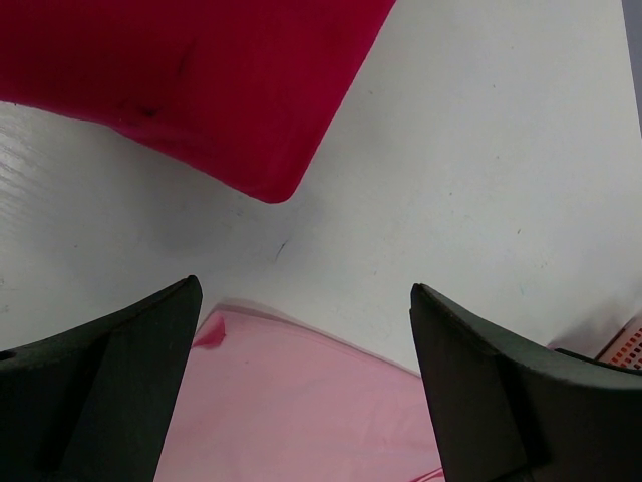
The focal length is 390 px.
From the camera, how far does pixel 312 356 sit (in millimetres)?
290

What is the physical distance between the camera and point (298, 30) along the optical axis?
12.8cm

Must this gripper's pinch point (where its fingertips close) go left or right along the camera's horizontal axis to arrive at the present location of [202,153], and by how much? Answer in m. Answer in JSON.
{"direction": "left", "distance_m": 0.036}

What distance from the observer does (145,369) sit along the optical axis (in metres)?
0.105

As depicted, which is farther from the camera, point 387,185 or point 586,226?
point 586,226

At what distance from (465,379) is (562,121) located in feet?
0.912

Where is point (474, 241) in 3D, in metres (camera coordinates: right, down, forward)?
(0.126, -0.002, 0.317)

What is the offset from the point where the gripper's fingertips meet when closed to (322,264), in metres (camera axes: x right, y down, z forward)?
(0.008, -0.004, 0.101)

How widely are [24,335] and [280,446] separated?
8.72 inches

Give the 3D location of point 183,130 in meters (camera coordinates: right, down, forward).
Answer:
(-0.044, -0.037, 0.126)

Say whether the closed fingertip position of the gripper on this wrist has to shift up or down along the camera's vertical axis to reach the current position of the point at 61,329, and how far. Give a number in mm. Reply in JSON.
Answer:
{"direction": "down", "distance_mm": 24}

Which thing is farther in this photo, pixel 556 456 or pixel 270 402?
pixel 270 402

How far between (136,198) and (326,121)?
92 mm

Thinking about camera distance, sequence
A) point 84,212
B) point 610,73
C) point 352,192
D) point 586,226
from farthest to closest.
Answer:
point 586,226
point 610,73
point 352,192
point 84,212

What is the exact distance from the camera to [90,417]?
80 mm

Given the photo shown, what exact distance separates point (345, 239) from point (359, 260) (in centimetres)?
2.3

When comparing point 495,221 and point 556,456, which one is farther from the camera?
point 495,221

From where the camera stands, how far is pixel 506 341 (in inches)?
3.52

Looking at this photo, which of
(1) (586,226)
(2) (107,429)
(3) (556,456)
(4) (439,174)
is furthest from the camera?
(1) (586,226)

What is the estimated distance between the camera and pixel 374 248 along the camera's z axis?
0.266 m

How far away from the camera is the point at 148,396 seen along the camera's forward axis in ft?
0.351

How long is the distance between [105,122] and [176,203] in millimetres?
69

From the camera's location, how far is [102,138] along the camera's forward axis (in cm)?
15.9

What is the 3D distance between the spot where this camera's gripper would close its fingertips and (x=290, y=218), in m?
0.080

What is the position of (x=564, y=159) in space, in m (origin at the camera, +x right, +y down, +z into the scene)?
(0.201, -0.069, 0.319)

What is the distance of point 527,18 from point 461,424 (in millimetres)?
239

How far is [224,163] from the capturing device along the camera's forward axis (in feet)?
0.471
